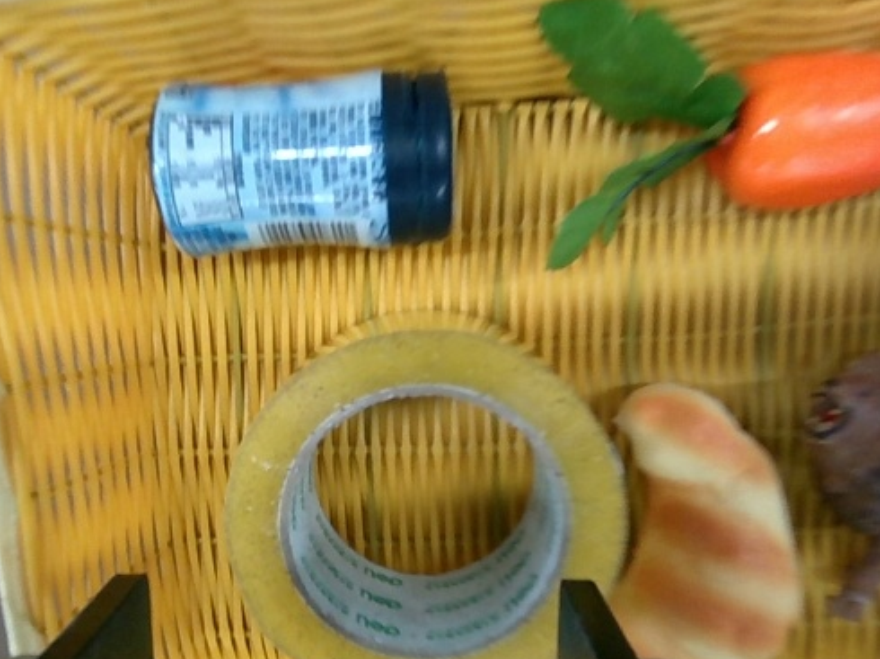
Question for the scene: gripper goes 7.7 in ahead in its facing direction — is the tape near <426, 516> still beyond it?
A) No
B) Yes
A
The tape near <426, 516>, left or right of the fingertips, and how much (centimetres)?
1.9 cm to the right
